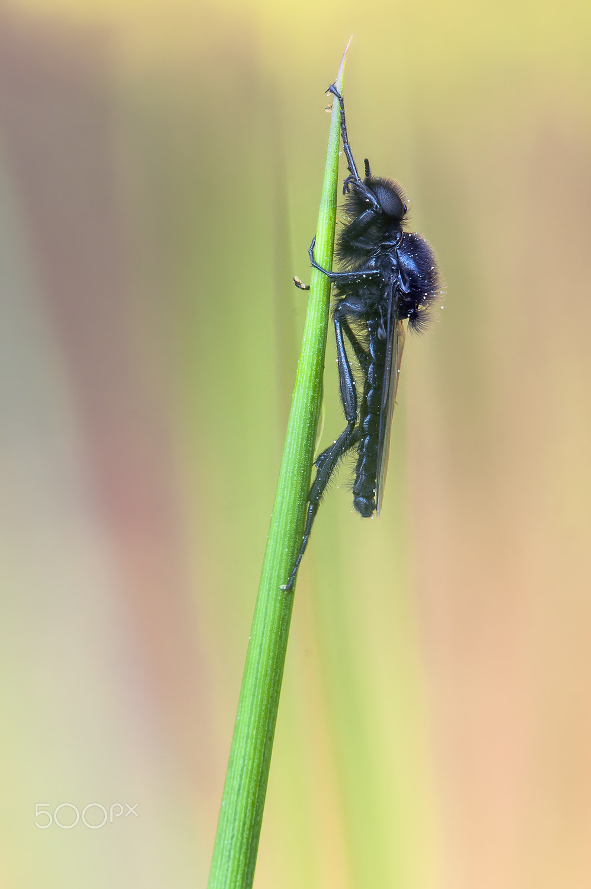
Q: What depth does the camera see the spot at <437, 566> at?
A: 2.0cm
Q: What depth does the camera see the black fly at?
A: 2.0cm
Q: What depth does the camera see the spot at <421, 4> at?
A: 2.2cm
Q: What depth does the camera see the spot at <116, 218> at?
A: 1.9cm
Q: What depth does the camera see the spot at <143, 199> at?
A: 1.9cm
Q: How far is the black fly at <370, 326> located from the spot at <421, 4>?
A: 1.1cm
